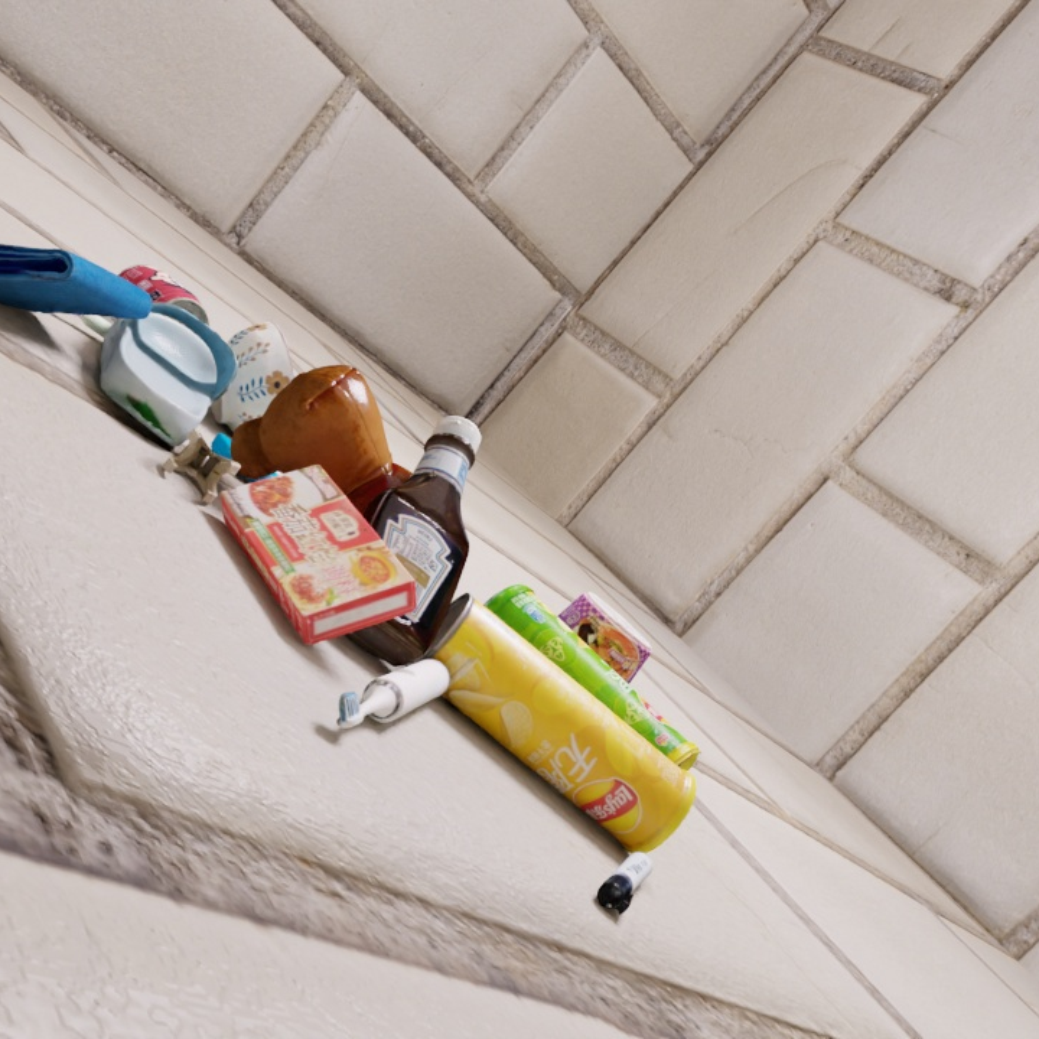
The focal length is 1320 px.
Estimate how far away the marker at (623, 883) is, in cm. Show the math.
Edges: (641, 852), (605, 910)
True span across the line of sight ~ 4.4 cm
Apparent span = sqrt((641 - 605)**2 + (910 - 852)**2) = 68 px
Distance = focal length * true span / apparent span = 1320 * 4.4 / 68 = 85.4 cm
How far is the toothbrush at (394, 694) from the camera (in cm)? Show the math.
Edges: (336, 724), (446, 667)
True span across the line of sight ~ 7.3 cm
Apparent span = sqrt((446 - 336)**2 + (724 - 667)**2) = 124 px
Distance = focal length * true span / apparent span = 1320 * 7.3 / 124 = 77.7 cm
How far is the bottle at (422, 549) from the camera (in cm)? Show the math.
Edges: (438, 423), (403, 664)
True span across the line of sight ~ 17.0 cm
Apparent span = sqrt((438 - 403)**2 + (664 - 423)**2) = 244 px
Distance = focal length * true span / apparent span = 1320 * 17.0 / 244 = 92.0 cm
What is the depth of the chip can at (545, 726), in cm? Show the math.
Edges: (441, 635), (678, 828)
True span across the line of sight ~ 21.6 cm
Apparent span = sqrt((678 - 441)**2 + (828 - 635)**2) = 306 px
Distance = focal length * true span / apparent span = 1320 * 21.6 / 306 = 93.2 cm
